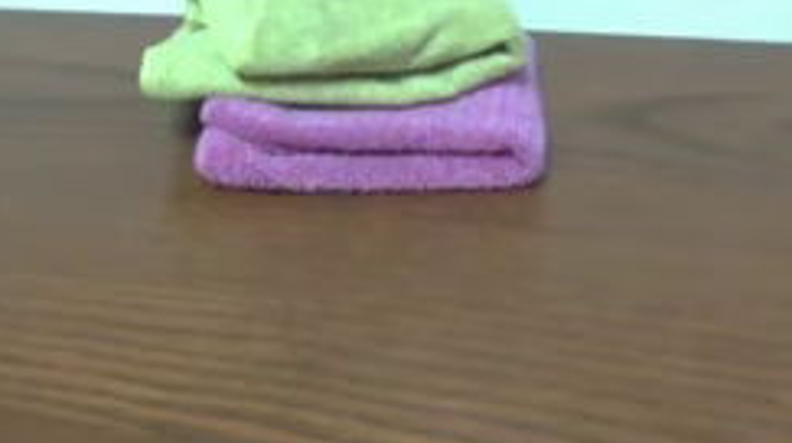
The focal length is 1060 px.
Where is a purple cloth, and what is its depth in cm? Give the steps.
Pixel: (461, 141)
Edges: (196, 163), (542, 121)
Size in pixels = sqrt((542 - 196)^2 + (163 - 121)^2) = 349 px
Physical size: about 14.8 cm
Distance = focal length * physical size / size in pixels = 1060 * 14.8 / 349 = 45.0 cm
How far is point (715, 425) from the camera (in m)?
0.337
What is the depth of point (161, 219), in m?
0.452
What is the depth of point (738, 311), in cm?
38.1
